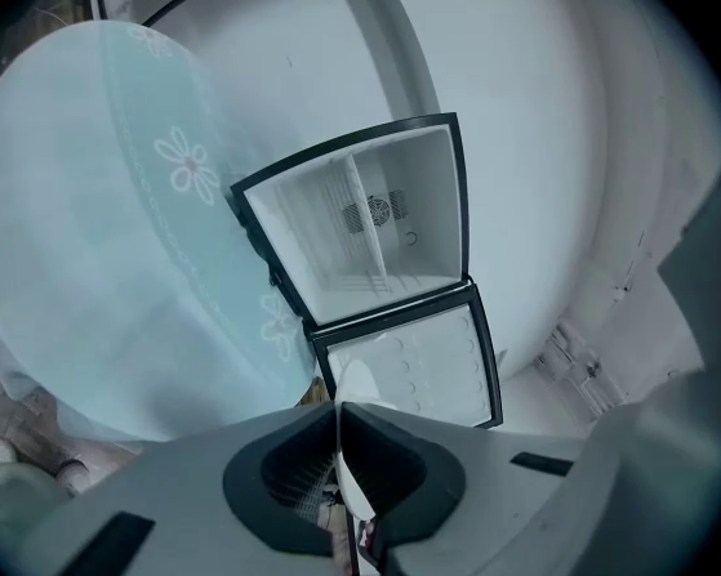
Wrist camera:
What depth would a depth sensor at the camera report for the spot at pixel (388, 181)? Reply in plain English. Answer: About 20.6 inches from the camera.
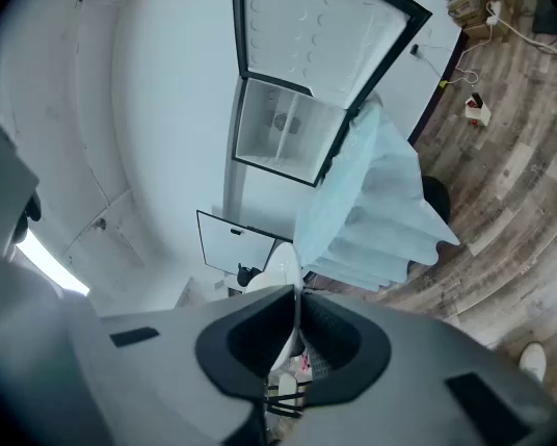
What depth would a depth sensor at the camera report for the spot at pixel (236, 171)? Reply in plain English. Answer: About 56.5 inches from the camera.
